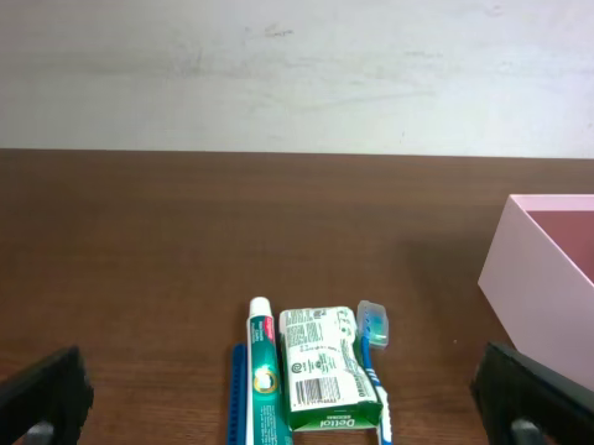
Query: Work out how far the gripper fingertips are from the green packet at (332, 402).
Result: 158 millimeters.
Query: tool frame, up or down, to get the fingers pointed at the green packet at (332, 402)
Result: Down.
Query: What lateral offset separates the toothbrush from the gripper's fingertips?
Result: 69 millimeters to the right.
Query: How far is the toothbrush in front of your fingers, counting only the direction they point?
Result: 186 millimeters.
